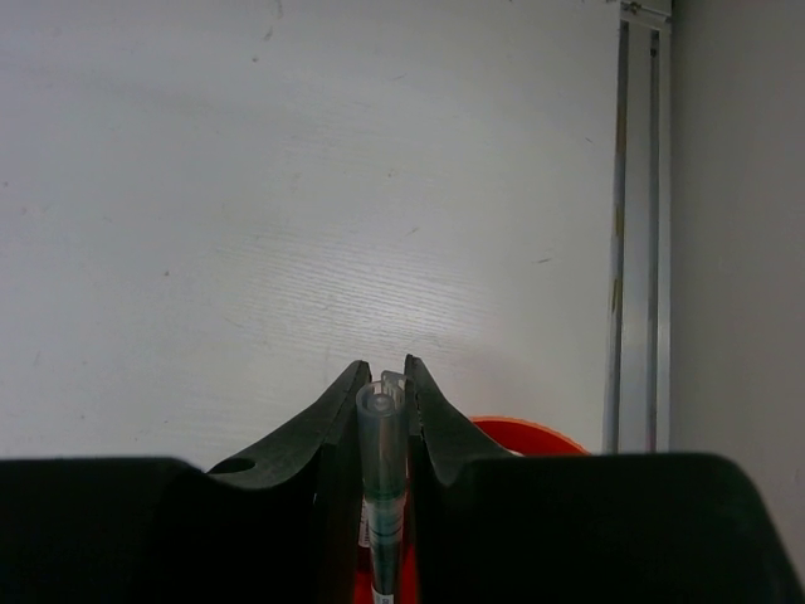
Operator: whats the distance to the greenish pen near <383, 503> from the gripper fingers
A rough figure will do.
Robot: around 4 centimetres
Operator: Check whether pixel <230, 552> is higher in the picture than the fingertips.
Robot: no
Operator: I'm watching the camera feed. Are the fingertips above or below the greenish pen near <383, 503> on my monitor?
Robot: above
